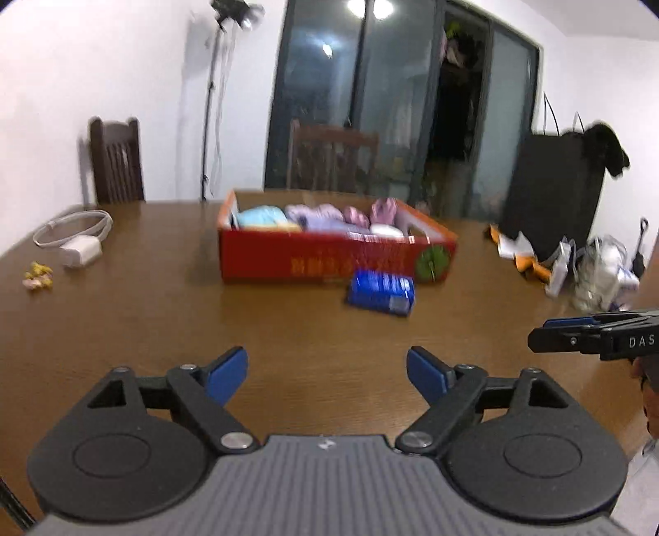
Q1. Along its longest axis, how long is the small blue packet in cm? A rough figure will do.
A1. 8

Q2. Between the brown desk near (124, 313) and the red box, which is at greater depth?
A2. red box

